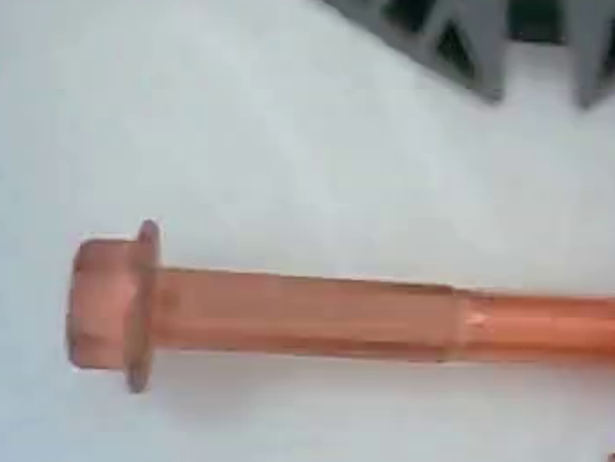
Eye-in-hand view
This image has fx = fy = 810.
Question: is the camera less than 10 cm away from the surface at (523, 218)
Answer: no

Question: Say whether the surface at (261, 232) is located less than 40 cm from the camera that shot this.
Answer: yes

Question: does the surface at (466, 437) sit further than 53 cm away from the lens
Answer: no

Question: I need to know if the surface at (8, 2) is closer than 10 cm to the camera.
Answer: no

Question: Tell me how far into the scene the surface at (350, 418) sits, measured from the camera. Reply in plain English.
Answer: 21.9 cm.

